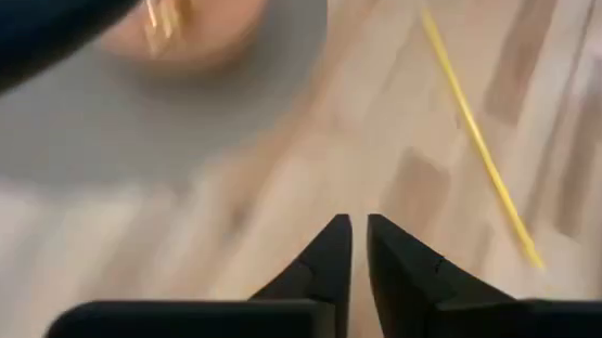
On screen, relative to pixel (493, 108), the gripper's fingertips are lower.
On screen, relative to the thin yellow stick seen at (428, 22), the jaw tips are lower.
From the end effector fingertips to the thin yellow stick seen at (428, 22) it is 31.2 cm.
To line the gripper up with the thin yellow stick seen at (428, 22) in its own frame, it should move 9.0 cm to the right and 7.7 cm up.
